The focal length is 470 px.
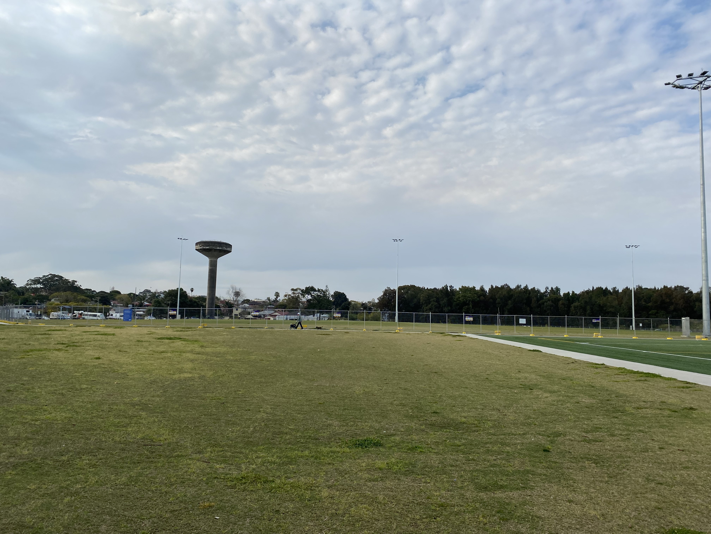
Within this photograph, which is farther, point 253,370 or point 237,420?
point 253,370

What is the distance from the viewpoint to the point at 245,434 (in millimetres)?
6441

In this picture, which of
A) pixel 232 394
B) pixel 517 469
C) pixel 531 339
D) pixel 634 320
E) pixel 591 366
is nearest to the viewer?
pixel 517 469

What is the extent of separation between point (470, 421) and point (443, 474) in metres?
2.81

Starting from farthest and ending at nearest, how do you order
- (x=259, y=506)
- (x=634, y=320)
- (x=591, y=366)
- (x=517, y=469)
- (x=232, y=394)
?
1. (x=634, y=320)
2. (x=591, y=366)
3. (x=232, y=394)
4. (x=517, y=469)
5. (x=259, y=506)

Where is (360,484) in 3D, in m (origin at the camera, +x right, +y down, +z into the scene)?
(0.05, 2.14, 4.66)

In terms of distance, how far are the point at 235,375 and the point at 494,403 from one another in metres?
6.52

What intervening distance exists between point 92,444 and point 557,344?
95.0 ft

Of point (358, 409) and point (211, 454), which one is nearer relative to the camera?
point (211, 454)

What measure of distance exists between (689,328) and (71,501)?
5371 centimetres

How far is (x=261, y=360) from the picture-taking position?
1590cm

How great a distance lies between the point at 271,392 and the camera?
9.84 meters

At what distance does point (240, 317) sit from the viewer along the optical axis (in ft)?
203

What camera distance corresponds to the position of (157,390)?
9.62 m

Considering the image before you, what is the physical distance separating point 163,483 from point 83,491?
66 cm

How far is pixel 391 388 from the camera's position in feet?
35.6

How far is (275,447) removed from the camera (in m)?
5.88

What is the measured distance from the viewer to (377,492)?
444cm

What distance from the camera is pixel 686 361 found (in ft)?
63.1

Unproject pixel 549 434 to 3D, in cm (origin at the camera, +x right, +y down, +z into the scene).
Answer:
(283, 243, 688)

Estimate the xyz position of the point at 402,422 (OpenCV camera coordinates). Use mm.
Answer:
(748, 2456, 7496)

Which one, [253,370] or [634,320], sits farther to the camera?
[634,320]

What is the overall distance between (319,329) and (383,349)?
27.0 m
